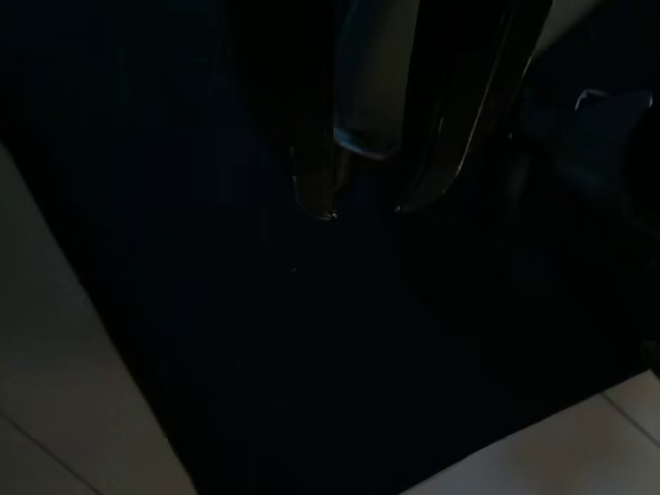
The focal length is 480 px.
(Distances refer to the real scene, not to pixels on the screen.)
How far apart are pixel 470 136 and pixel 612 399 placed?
0.742 meters

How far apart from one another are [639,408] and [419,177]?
0.758 m

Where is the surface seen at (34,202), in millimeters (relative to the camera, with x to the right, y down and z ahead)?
(-452, -69, 730)

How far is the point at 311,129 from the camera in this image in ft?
0.237

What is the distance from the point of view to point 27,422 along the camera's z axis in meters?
0.753

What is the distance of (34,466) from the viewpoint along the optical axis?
754mm

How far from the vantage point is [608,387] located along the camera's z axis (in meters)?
0.669

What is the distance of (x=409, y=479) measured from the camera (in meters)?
0.692

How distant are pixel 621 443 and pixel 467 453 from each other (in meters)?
0.218

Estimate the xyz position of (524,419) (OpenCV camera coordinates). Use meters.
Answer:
(0.276, 0.244, 0.676)

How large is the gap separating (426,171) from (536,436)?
71.5 centimetres

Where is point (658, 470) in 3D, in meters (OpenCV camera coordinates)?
(0.469, 0.319, 0.677)

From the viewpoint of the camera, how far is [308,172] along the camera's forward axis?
8.1 cm

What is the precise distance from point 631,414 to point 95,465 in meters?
0.808

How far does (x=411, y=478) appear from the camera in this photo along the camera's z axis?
69.1 centimetres

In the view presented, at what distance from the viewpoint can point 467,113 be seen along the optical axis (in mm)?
71

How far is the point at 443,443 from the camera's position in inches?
26.97
